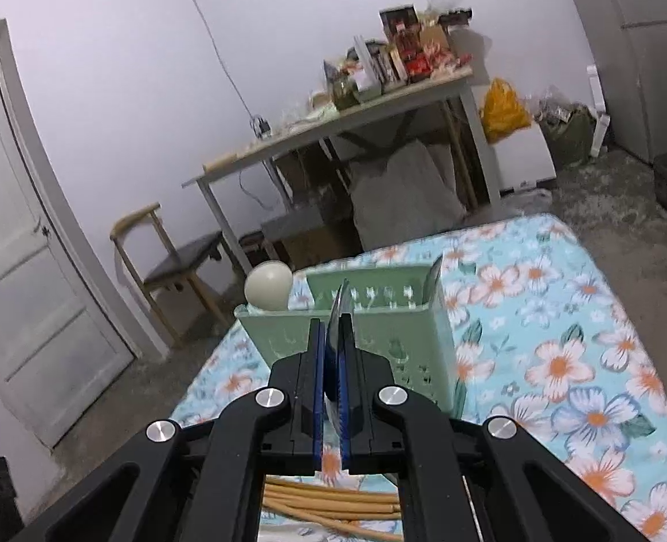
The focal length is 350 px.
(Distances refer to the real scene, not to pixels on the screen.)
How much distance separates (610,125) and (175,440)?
2.43m

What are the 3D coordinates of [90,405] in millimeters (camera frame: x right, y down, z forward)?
(-1292, 753, 1467)

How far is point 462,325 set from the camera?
0.37 m

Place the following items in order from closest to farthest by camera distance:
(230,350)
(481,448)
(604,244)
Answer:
1. (481,448)
2. (230,350)
3. (604,244)

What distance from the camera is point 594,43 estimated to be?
1.30m

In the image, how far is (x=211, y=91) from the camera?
2.22 metres

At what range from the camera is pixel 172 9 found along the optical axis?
1888 mm

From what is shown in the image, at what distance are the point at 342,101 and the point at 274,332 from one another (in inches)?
49.07

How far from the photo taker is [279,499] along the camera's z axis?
268mm

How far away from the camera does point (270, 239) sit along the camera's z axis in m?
1.58

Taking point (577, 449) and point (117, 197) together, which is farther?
point (117, 197)

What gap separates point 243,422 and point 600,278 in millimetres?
436

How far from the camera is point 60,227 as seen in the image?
1.42m

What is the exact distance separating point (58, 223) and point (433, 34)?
2.22 meters

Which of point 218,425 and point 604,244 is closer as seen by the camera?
point 218,425

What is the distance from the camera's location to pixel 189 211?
1958mm

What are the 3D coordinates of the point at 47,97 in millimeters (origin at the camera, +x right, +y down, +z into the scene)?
(-1425, -827, 1152)
